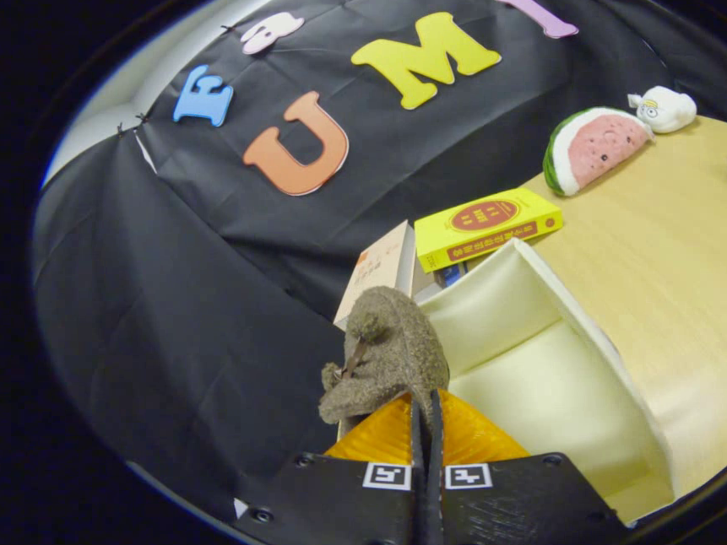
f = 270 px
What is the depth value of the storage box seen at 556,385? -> About 214 millimeters
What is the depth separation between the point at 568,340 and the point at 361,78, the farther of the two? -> About 353 millimeters
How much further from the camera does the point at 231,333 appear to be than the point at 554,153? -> About 401 millimeters
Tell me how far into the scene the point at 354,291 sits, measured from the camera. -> About 567 millimeters
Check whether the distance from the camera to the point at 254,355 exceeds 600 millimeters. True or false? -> True
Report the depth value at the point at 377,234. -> About 857 millimeters
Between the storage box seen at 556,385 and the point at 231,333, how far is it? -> About 861 millimeters
